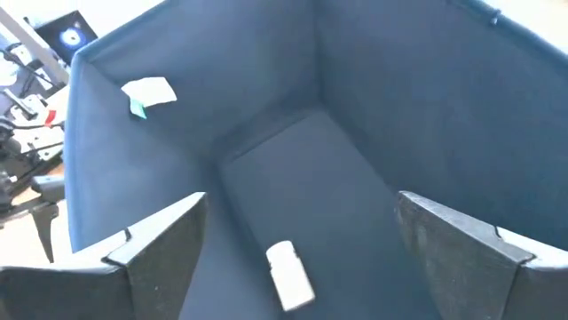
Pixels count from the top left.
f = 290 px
Wrist image vertical direction from the tool axis for the pale tag at <148, 92>: up
alignment offset from the tool axis to the small white bottle at <290, 275> (inches): 0.1 to the left and 7.7 down
the pale tag at <148, 92> lateral side relative to the gripper: left
